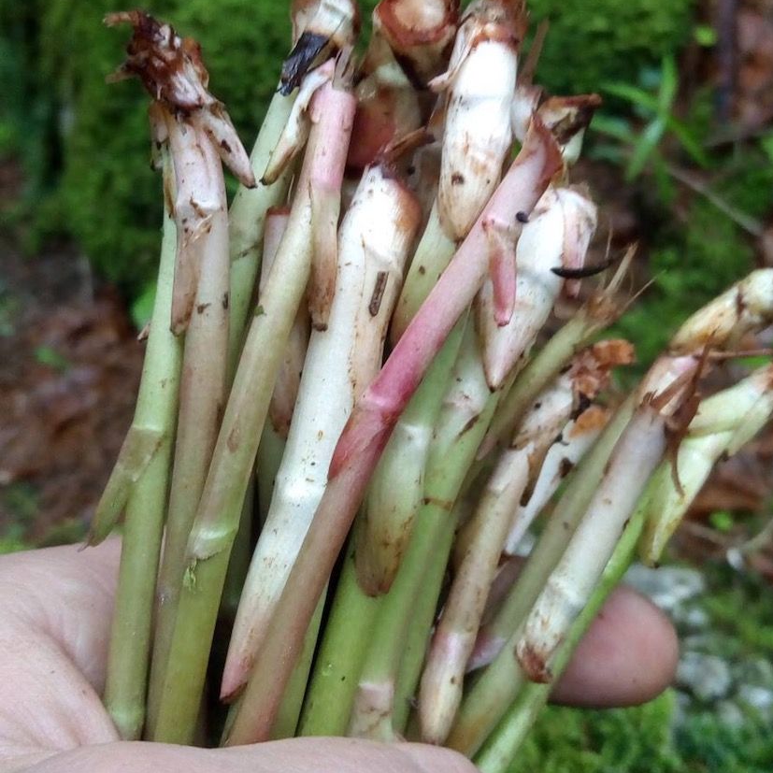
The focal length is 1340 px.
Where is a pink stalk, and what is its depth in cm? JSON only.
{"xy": [376, 437], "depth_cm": 19.1}
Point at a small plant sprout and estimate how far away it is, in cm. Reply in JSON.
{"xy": [326, 394], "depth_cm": 20.2}
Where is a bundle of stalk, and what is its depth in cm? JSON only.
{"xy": [397, 388], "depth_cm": 19.1}
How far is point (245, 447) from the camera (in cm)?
19.9
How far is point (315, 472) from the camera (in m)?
0.202
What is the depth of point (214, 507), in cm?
19.8
